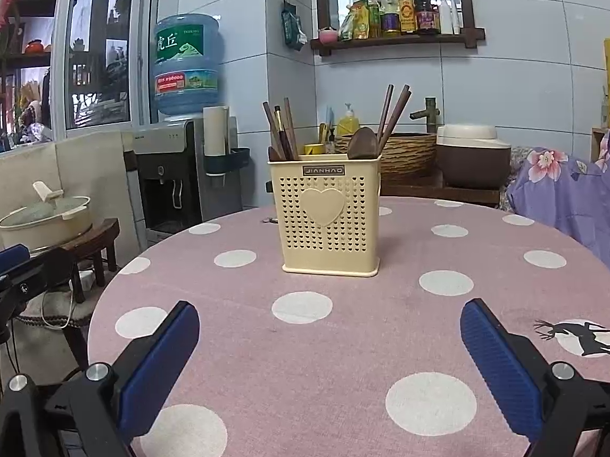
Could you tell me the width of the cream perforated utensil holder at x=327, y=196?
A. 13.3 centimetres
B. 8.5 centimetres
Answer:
A
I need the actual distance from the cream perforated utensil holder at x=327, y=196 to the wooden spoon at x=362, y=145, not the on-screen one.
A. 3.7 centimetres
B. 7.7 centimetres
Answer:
B
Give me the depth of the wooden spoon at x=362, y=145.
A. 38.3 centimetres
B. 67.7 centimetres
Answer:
A
